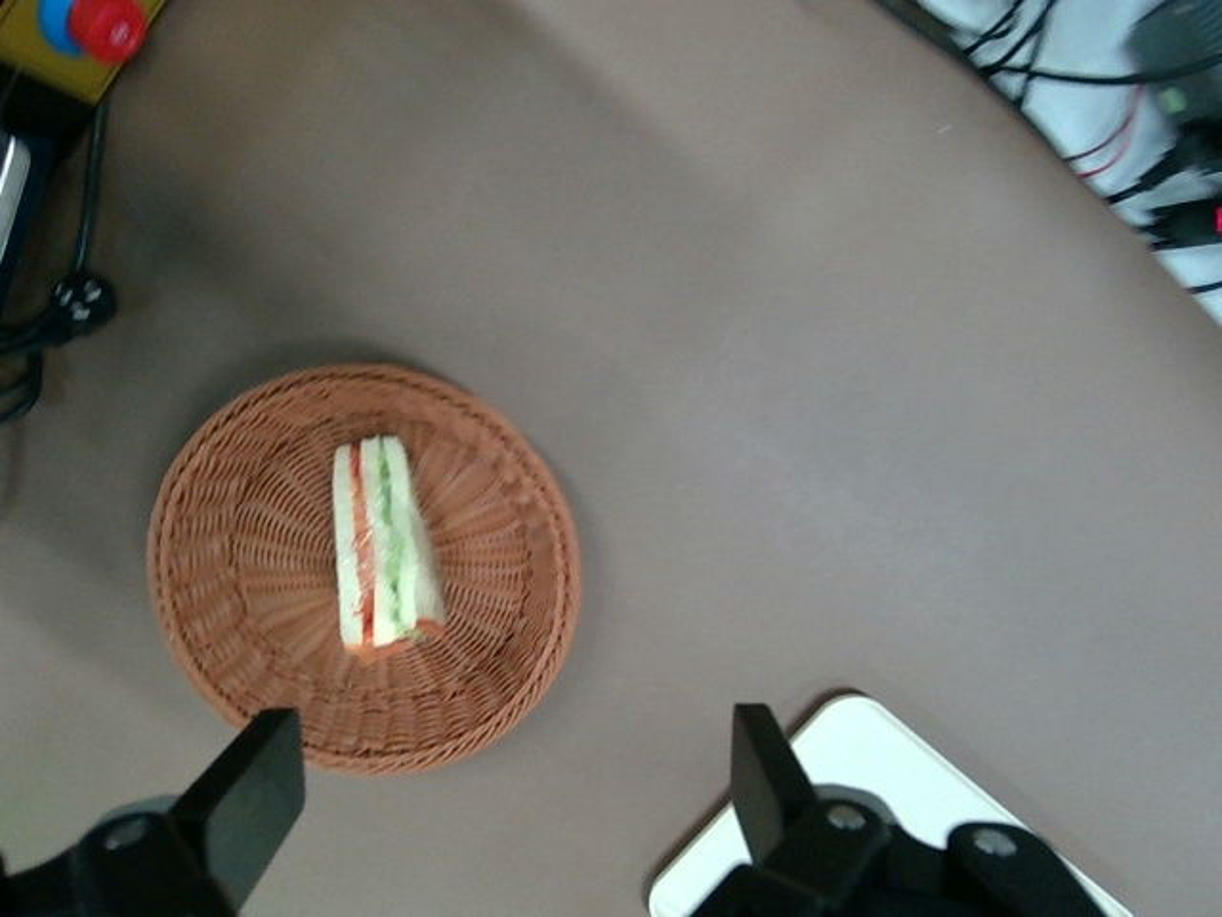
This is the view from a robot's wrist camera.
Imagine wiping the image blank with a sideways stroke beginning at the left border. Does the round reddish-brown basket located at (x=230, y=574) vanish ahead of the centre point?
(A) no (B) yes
B
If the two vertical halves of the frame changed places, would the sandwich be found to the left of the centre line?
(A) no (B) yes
A
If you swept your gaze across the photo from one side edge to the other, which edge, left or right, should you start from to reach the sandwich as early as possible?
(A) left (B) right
A
